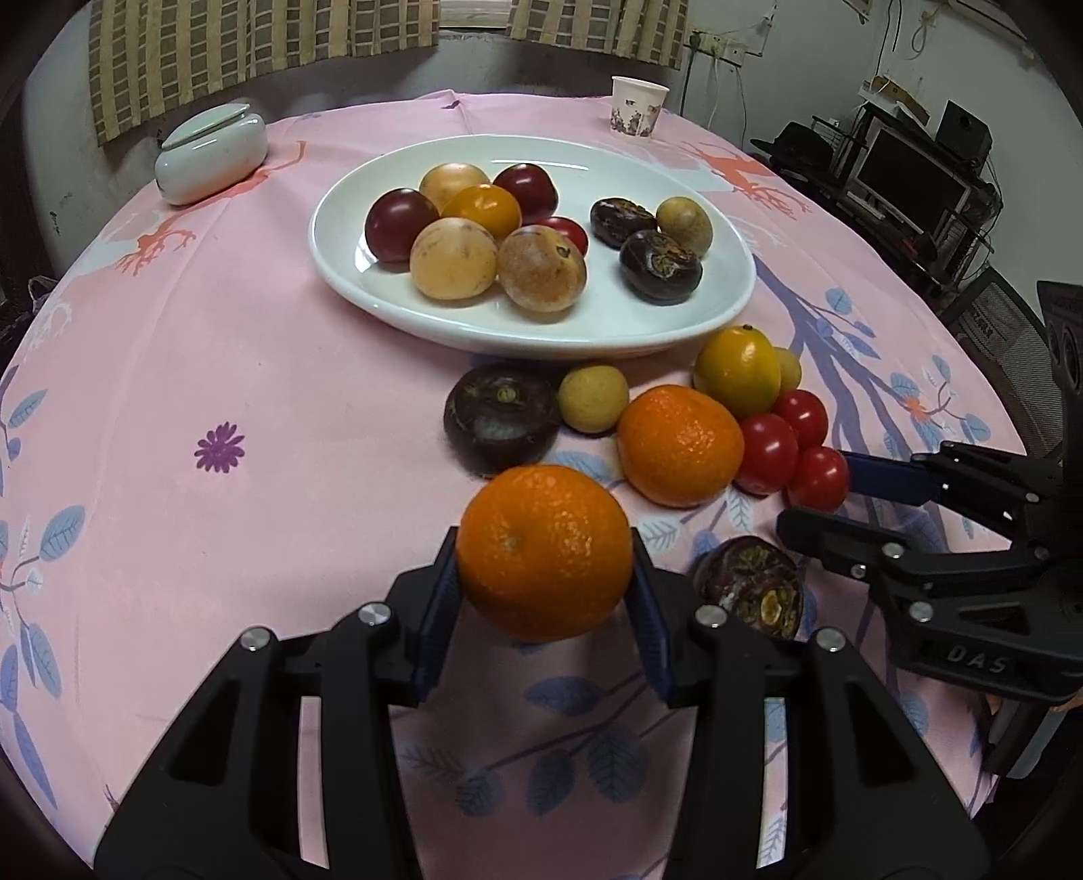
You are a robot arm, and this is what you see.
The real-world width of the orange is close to 4.4 centimetres.
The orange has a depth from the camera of 9.0 centimetres.
